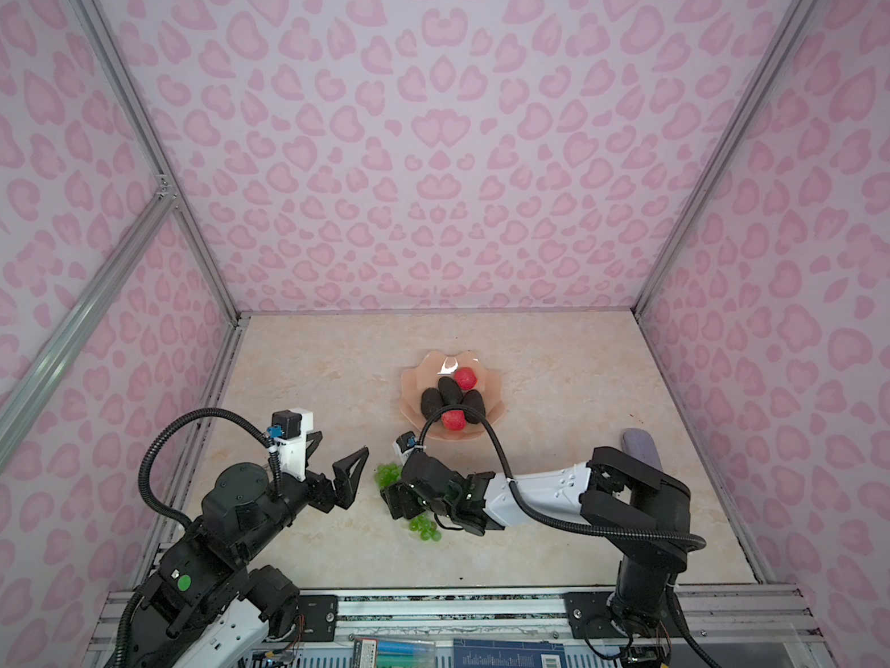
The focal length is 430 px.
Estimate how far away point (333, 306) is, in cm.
125.7
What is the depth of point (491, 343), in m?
1.153
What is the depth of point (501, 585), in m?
0.789
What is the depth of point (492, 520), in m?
0.628
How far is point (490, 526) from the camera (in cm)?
64.7
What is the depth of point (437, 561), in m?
0.814
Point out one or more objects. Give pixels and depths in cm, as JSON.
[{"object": "diagonal aluminium frame bar", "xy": [161, 196], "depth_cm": 92.1}]
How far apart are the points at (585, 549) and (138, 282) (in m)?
1.043
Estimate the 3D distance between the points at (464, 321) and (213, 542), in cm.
86.1
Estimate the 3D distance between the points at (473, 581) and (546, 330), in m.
0.678
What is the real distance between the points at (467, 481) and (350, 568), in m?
0.306
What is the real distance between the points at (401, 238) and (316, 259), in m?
0.234
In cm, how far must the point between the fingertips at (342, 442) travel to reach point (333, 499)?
9.7
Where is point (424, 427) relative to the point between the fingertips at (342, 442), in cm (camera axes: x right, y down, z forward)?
13.1, -0.1, 12.0
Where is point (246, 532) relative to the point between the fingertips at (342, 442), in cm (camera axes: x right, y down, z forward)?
-8.1, 6.5, -17.6
